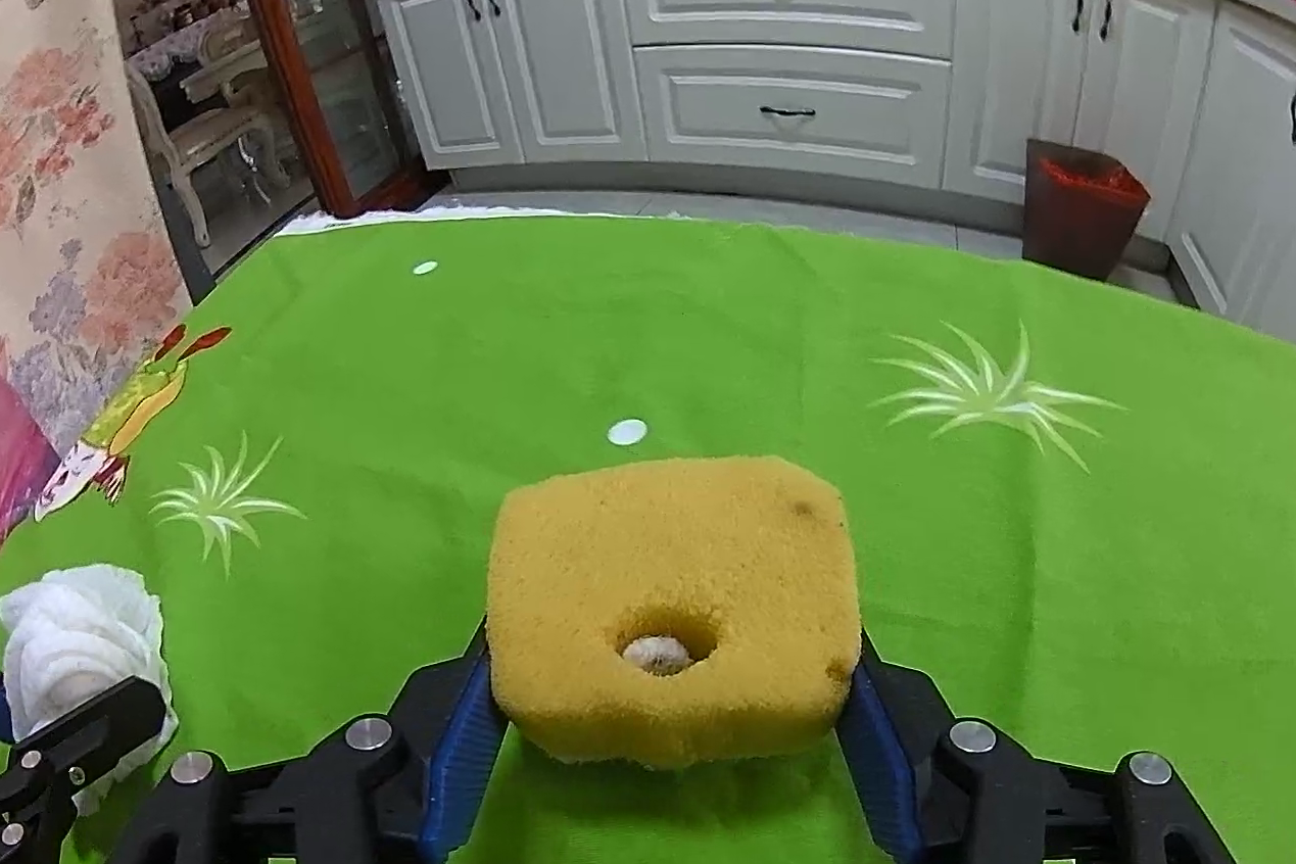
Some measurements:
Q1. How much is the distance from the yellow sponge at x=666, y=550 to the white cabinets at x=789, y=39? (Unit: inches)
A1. 55.7 inches

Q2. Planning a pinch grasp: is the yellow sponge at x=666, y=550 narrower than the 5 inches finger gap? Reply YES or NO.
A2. YES

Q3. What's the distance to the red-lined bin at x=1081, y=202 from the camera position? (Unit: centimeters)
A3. 94.2 centimeters

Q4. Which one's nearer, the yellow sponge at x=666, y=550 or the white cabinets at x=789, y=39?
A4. the yellow sponge

